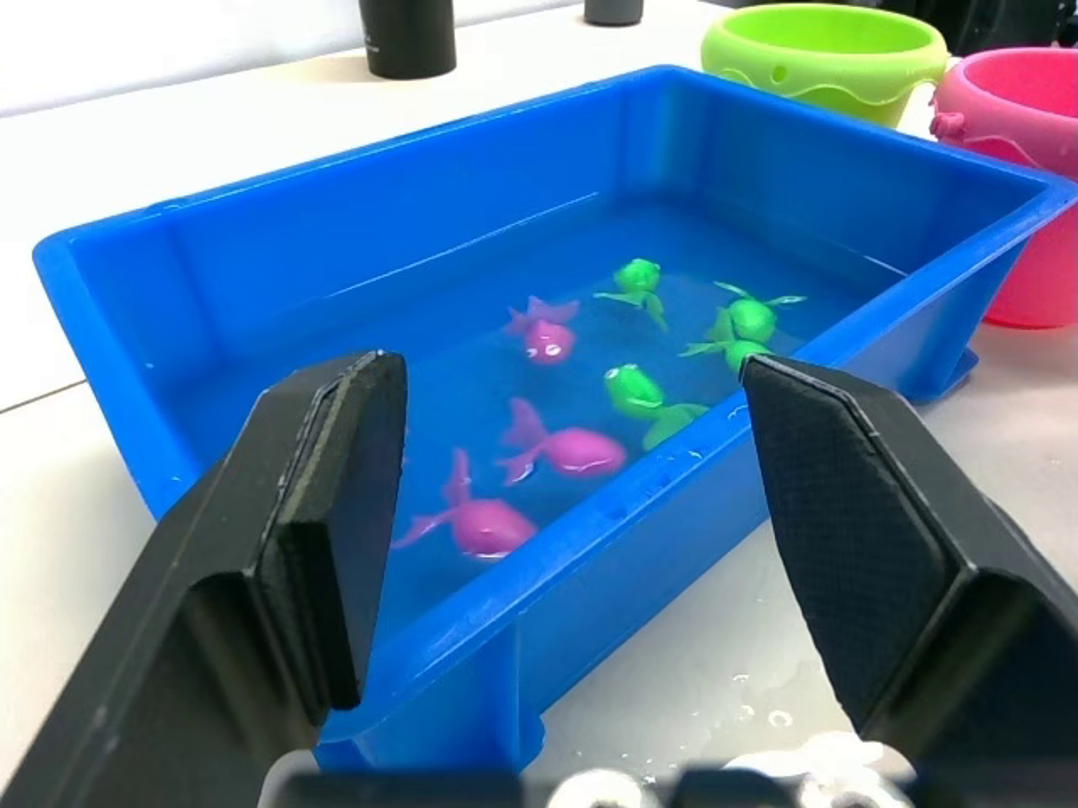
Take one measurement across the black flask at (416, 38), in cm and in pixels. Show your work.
True size ≈ 8.1 cm
Endpoints: (364, 41), (454, 36)
Size in the image = √((454 − 364)² + (41 − 36)²) = 90 px
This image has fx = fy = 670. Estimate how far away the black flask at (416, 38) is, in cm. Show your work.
Distance from the camera = focal length × true size ÷ size in the image = 670 × 8.1 ÷ 90 = 60.3 cm
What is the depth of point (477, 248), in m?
0.298
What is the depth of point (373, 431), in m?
0.075
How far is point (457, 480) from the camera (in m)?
0.208
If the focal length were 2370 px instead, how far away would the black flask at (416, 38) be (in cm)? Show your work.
Distance from the camera = focal length × true size ÷ size in the image = 2370 × 8.1 ÷ 90 = 213.3 cm
